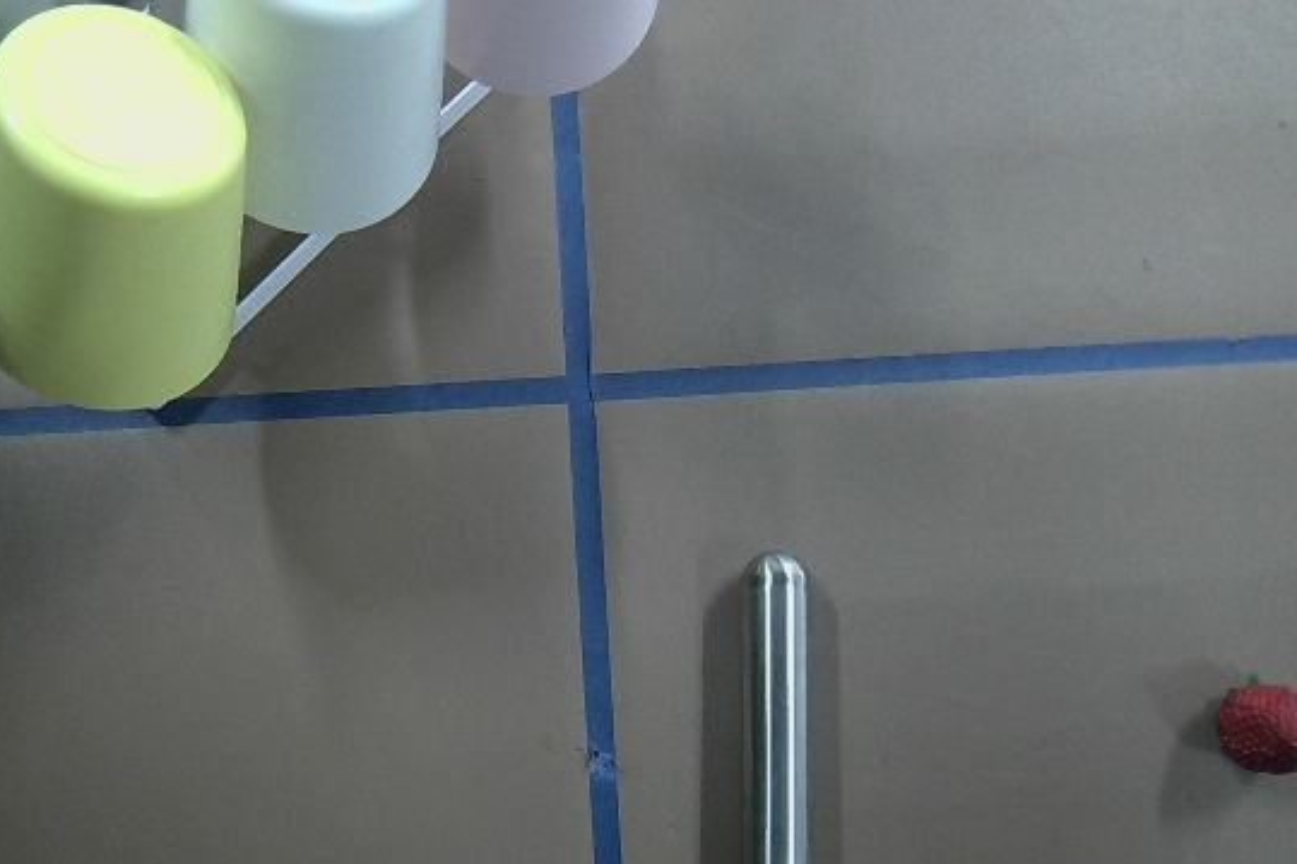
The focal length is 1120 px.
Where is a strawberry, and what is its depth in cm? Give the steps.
Pixel: (1257, 720)
Edges: (1257, 684), (1257, 771)
Size in the image = 771 - 684 = 87 px
Real size: about 2.9 cm
Depth = focal length * real size / size in the image = 1120 * 2.9 / 87 = 37.3 cm
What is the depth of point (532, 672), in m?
0.398
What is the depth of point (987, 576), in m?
0.396
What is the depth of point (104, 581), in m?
0.401
